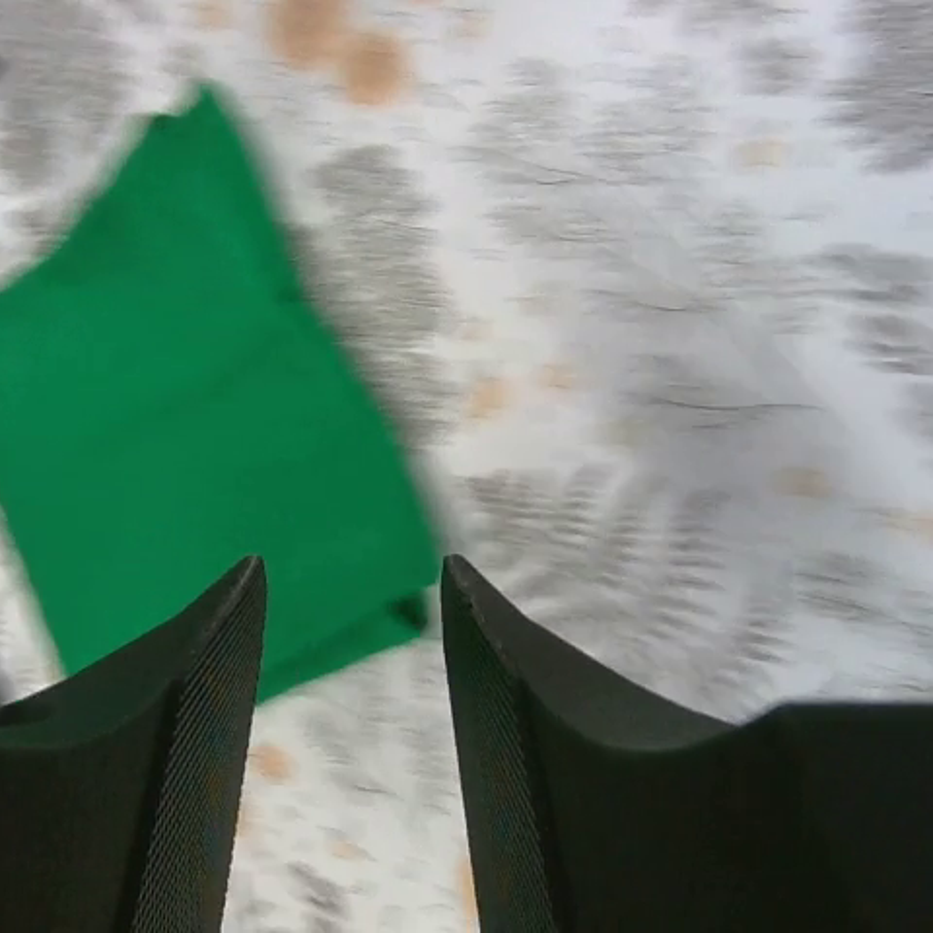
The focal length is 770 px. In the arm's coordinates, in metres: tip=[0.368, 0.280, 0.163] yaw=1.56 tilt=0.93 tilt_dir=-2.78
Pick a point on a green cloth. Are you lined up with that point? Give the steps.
Green cloth: pixel (173, 418)
Spot straight below the gripper: (531, 515)
Error right in the picture ~ -0.153 m
Error up in the picture ~ 0.037 m
Picture right, in the arm's axes = (cos(yaw), sin(yaw)) = (cos(1.56), sin(1.56)) = (0.011, 1.000)
Picture up, in the arm's axes = (-sin(yaw), cos(yaw)) = (-1.000, 0.011)
Move = error right * picture right + error up * picture up = -0.153 * (0.011, 1.000) + 0.037 * (-1.000, 0.011) = (-0.039, -0.153) m
New position = tip + move = (0.368, 0.280) + (-0.039, -0.153) = (0.329, 0.127) m
Distance to move = sqrt((-0.039)**2 + (-0.153)**2) = 0.158 m
Lined up (within 0.02 m)? 0.158 >= 0.02, so no
